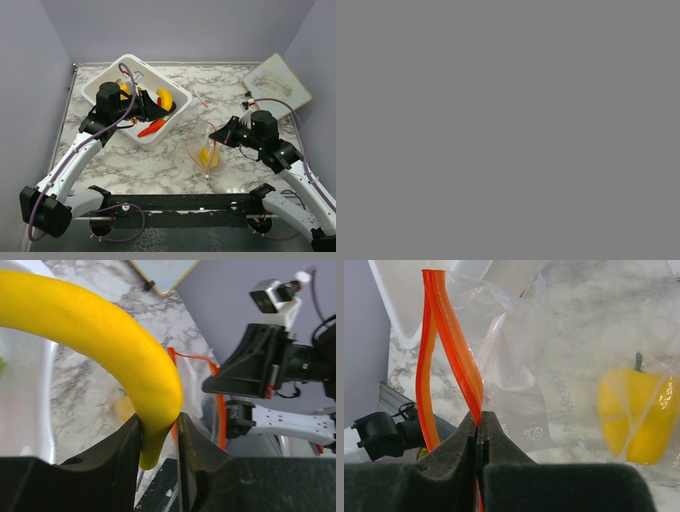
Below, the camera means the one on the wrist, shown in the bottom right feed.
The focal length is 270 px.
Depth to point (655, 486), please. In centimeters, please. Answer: ~29.2 cm
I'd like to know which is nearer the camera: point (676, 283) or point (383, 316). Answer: point (676, 283)
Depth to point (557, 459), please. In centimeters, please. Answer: ~37.2 cm
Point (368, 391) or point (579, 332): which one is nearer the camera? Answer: point (579, 332)
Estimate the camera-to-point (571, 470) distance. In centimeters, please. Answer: ~3.4 cm
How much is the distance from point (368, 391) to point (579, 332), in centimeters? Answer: ~66.6 cm
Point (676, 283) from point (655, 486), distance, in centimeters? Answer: ~20.9 cm
